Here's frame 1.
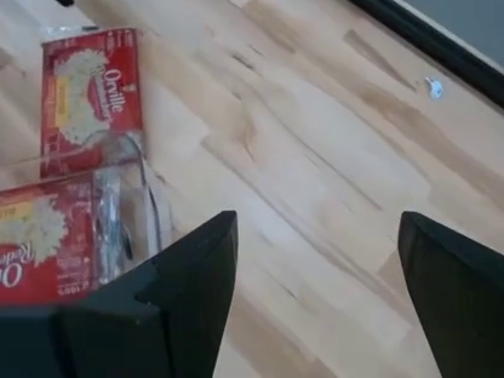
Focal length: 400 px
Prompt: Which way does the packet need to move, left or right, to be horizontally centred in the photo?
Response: Right

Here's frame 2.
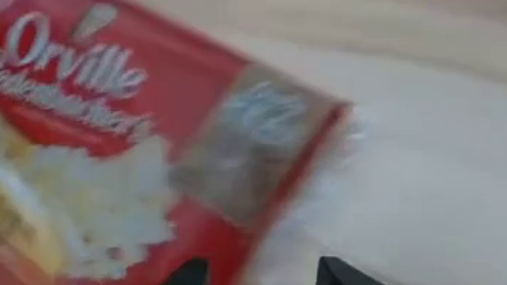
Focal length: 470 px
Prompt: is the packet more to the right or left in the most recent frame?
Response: Left

